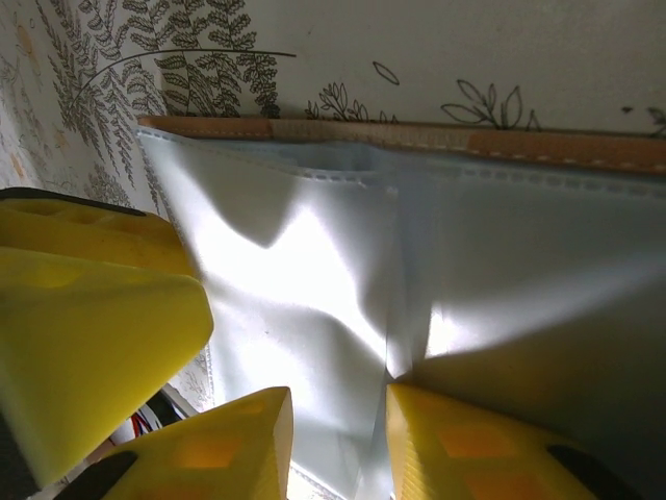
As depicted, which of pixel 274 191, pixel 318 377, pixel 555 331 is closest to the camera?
pixel 555 331

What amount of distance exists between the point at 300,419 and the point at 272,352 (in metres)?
0.025

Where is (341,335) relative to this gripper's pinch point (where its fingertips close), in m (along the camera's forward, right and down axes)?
(0.003, 0.000, -0.015)

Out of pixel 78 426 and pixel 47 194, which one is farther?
pixel 47 194

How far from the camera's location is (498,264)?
6.4 centimetres

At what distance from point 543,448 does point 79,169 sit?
0.224 metres

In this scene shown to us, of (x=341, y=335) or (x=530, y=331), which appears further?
(x=341, y=335)

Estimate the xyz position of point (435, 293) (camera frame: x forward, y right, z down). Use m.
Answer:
(0.074, 0.018, 0.008)

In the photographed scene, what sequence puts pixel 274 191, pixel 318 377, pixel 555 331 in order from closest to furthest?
pixel 555 331 < pixel 274 191 < pixel 318 377

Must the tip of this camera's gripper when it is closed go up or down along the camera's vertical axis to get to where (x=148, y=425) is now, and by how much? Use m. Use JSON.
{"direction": "down", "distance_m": 0.103}

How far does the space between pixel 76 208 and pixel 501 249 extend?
0.114 metres

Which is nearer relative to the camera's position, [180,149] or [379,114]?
[379,114]

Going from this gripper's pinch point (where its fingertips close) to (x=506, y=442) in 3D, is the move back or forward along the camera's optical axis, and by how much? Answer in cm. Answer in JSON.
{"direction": "back", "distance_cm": 2.8}

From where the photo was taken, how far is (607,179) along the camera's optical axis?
0.164 feet

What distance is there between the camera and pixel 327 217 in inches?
3.24

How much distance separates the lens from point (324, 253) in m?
0.088

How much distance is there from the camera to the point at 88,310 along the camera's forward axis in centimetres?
7.1

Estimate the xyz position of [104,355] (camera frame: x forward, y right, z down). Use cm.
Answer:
(7.4, -4.2, 1.9)

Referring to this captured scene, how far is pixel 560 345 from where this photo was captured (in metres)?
0.063

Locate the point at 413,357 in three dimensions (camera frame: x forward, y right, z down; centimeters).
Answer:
(8.5, 1.6, 2.3)

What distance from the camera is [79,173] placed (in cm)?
20.4

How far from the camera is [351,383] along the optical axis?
0.103 metres

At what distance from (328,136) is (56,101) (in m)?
0.168

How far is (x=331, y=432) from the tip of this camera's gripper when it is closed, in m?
0.032

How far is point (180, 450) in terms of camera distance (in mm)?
66

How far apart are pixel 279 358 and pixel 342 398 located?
0.024 metres

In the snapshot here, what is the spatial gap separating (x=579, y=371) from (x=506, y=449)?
0.017 metres
